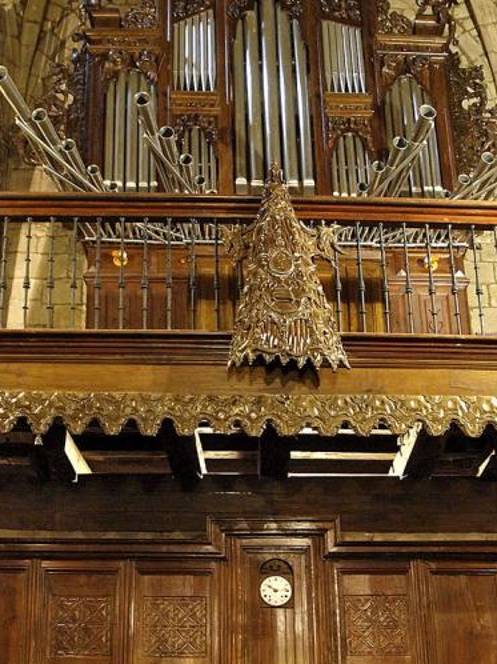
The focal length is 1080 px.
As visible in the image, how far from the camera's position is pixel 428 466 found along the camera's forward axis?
6781mm

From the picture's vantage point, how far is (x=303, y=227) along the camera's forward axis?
562cm

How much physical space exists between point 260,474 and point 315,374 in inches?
68.0

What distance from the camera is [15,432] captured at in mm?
6541

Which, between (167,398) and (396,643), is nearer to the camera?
(167,398)

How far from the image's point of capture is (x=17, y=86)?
10815 millimetres

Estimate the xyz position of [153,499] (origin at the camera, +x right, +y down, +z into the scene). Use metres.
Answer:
(-0.63, 1.12, 7.20)

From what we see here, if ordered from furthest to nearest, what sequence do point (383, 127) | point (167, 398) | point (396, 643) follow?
point (383, 127) > point (396, 643) > point (167, 398)

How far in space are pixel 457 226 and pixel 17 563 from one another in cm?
345

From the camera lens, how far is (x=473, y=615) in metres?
6.90

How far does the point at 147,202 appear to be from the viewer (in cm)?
596

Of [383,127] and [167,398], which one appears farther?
[383,127]

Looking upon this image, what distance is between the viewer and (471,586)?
698cm

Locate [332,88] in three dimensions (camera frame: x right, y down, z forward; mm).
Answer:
(671, -1919, 8784)

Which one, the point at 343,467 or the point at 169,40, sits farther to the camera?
the point at 169,40

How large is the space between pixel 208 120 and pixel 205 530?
10.7 ft

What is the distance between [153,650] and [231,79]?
4520mm

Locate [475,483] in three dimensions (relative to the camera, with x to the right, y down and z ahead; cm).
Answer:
(157, 104, 738)

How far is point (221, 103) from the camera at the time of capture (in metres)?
8.58

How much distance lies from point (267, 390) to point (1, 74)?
2.64 meters

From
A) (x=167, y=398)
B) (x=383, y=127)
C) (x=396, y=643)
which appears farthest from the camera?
(x=383, y=127)

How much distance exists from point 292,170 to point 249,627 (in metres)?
3.40

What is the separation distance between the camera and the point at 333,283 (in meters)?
7.44
